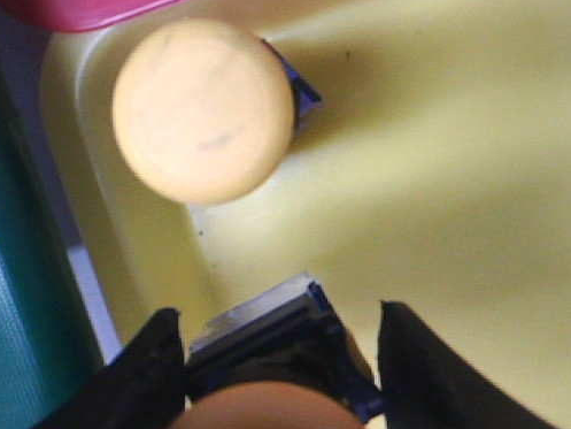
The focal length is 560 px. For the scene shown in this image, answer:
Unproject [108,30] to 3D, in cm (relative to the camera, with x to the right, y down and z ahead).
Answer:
(-5.0, -5.2, 15.9)

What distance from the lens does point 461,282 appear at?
0.19 m

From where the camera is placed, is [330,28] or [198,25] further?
[330,28]

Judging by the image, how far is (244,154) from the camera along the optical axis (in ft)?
0.38

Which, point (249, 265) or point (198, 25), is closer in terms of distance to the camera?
point (198, 25)

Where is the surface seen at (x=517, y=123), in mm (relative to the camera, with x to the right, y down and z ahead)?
(74, -29, 183)

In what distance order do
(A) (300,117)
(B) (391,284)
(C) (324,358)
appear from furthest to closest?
(B) (391,284) → (A) (300,117) → (C) (324,358)

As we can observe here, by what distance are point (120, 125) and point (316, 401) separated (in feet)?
0.23

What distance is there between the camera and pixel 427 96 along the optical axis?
18.4cm

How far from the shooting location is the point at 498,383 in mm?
199

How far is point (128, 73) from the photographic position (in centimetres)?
11.4

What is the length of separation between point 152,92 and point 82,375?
7.5 cm

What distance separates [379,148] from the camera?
18.8cm

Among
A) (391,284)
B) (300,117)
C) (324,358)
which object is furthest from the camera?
(391,284)

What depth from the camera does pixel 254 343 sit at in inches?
3.87

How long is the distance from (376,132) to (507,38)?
4.9cm

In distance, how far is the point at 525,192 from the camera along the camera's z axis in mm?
187

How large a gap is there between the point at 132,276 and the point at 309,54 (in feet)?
0.30

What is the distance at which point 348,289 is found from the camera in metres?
0.20

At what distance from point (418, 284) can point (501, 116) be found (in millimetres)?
61

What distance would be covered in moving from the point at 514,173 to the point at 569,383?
75mm

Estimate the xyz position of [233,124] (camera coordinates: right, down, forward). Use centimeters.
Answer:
(-1.0, -1.8, 11.3)
